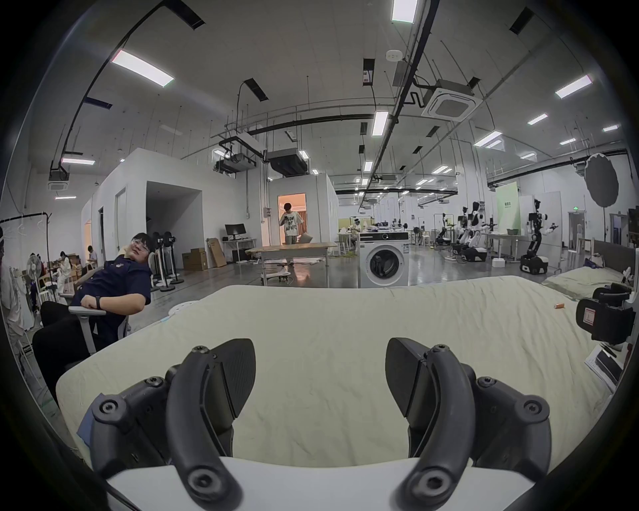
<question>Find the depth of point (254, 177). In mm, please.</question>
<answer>That's 6458 mm.</answer>
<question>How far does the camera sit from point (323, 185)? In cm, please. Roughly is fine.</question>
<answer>Depth: 693 cm.</answer>
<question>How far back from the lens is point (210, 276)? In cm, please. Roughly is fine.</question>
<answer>It's roughly 408 cm from the lens.</answer>
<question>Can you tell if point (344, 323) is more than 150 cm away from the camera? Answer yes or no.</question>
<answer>no</answer>
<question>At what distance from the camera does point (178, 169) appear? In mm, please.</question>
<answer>I'd say 3720 mm.</answer>
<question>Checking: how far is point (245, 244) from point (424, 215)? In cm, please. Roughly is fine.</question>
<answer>Just about 758 cm.</answer>
